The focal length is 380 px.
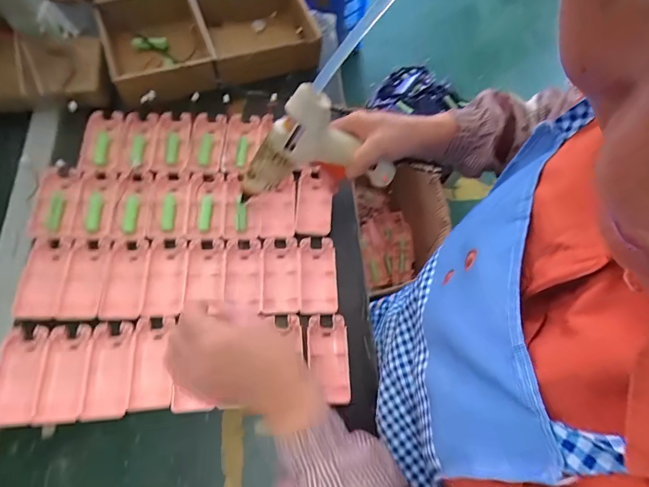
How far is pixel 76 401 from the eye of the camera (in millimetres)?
387

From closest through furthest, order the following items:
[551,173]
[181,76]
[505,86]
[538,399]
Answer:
[538,399], [551,173], [181,76], [505,86]

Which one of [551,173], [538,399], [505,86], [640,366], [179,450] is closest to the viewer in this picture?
[640,366]

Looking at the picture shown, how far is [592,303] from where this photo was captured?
182 mm

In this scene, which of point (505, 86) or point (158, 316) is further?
point (505, 86)

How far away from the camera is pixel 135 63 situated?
2.105ft

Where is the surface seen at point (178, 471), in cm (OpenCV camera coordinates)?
(-14.9, 23.2, 38.4)

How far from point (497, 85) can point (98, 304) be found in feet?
5.920

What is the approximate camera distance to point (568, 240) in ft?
0.713

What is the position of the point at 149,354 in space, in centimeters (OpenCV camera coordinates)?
(-19.1, 12.2, 41.3)

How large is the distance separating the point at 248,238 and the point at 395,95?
820 millimetres

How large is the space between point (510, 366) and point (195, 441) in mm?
337

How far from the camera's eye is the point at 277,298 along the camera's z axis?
449 mm

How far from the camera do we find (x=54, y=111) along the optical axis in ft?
1.738

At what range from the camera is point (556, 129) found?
291mm

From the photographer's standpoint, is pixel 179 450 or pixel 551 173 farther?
pixel 179 450

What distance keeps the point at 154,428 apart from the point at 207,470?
0.229ft

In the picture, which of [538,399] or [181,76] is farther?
[181,76]

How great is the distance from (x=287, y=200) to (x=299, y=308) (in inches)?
6.06

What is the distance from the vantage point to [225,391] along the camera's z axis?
278 millimetres

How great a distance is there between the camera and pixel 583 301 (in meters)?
0.186

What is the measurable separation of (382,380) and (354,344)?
133 millimetres

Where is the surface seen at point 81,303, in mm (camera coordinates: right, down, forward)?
(-281, 70, 435)
